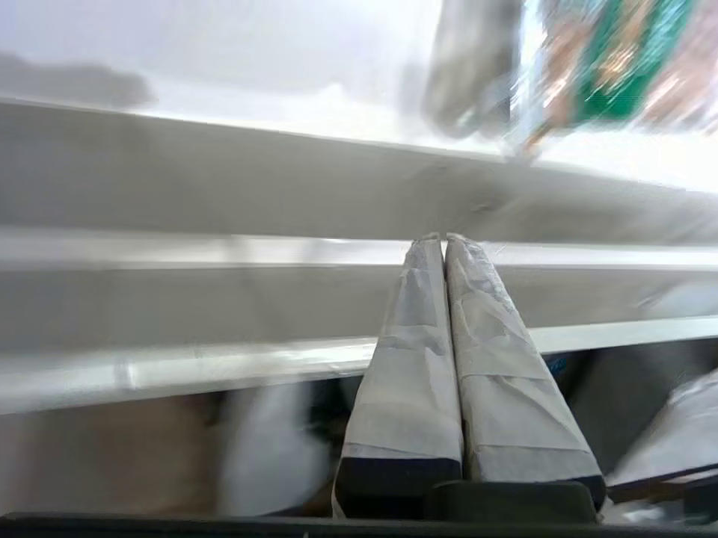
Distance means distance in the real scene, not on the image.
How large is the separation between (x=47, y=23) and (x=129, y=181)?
0.313ft

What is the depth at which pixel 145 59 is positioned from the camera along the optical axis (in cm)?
31.2

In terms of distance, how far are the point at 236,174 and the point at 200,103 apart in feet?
0.162

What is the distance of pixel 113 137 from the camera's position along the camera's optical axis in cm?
32.1

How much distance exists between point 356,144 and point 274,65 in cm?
7.6

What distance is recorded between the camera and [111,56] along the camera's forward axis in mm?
310

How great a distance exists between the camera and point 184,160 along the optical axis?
33.2cm

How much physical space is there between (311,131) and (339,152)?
0.025m

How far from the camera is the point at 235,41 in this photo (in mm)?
313

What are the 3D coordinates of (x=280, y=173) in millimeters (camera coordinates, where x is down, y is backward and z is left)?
(-67, -348, 53)

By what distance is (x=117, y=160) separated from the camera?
32.4cm

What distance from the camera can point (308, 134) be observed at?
1.136 feet

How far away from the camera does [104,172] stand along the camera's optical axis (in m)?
0.324

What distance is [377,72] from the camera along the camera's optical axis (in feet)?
1.122

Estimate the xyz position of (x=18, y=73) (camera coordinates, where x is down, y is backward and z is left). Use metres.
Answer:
(-0.114, -0.302, 0.196)

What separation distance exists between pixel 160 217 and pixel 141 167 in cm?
3.4

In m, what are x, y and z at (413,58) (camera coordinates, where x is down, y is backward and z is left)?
(-0.149, -0.344, -0.040)
